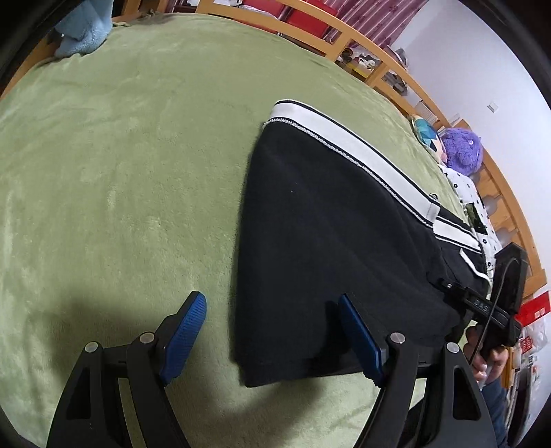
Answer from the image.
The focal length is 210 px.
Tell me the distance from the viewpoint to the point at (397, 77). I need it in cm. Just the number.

138.4

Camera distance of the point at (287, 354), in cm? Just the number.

10.8

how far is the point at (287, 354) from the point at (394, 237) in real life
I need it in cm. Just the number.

16.1

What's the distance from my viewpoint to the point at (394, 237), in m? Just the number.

0.194

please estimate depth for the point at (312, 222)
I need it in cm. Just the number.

15.9

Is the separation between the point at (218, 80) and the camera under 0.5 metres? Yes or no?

yes

